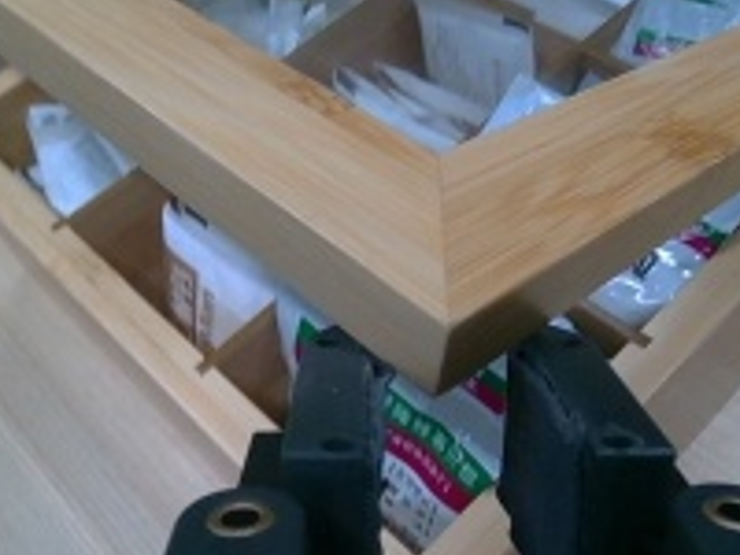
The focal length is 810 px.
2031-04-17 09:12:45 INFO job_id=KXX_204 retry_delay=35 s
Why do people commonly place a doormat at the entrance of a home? A doormat allows people to wipe dirt and moisture from their shoes before entering.
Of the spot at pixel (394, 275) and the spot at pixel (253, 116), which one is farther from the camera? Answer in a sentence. Of the spot at pixel (253, 116) and the spot at pixel (394, 275), the one farther from the camera is the spot at pixel (253, 116).
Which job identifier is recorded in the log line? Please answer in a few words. KXX_204
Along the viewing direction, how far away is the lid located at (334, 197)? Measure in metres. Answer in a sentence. The distance between the lens and the lid located at (334, 197) is 0.096 meters.
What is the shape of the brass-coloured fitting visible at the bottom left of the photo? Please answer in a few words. A round ring
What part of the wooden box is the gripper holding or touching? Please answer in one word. Lid
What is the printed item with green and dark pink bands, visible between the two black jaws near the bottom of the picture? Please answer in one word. Packet
